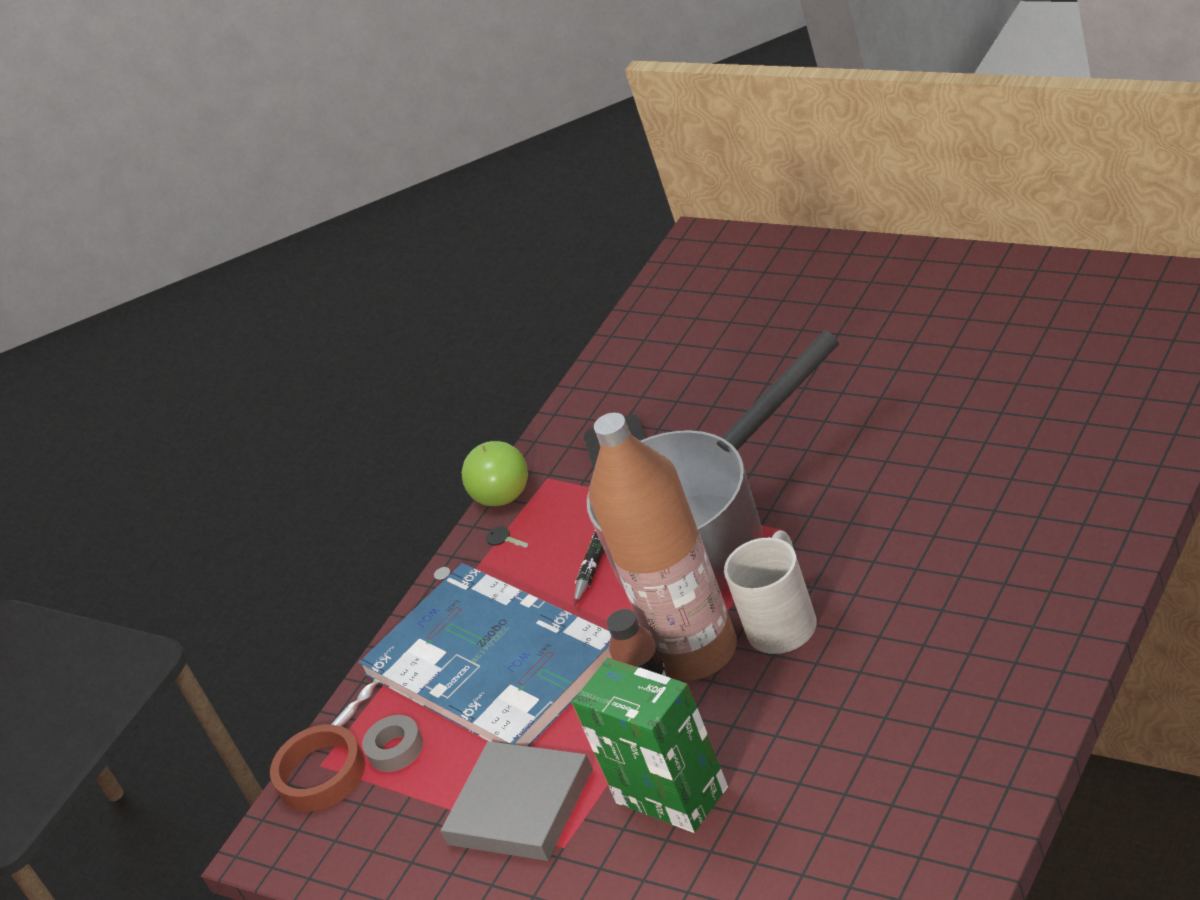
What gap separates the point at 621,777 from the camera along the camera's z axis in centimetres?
208.5

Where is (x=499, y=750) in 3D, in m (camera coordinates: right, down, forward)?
(-0.100, 0.298, 2.195)

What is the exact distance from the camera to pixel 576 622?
2.305 m

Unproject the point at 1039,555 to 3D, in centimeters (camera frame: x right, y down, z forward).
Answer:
(44.0, 10.6, 221.4)

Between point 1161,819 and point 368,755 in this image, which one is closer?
point 368,755

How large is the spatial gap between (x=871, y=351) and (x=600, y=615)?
466mm

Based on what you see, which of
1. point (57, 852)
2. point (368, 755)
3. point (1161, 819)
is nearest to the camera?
point (368, 755)

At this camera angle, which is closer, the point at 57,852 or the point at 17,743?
the point at 17,743

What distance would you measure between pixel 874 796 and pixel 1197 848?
1.170 m

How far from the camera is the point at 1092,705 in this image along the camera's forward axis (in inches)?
80.77

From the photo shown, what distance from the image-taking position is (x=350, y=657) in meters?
3.838

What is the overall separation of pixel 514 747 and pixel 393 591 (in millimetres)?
1767

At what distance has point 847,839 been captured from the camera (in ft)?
6.621

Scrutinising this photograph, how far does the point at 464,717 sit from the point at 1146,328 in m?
0.858

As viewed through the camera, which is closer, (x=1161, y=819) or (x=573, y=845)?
(x=573, y=845)

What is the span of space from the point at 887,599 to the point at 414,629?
0.510 meters

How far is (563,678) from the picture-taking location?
7.379ft

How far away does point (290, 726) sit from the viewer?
12.310 feet

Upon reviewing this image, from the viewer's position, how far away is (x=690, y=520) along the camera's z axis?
2129mm

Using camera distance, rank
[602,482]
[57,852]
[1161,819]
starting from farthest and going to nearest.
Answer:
[57,852], [1161,819], [602,482]

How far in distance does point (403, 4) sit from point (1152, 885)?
8.399ft

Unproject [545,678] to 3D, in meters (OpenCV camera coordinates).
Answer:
(-0.056, 0.233, 2.257)

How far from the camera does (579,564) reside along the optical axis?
2402 mm
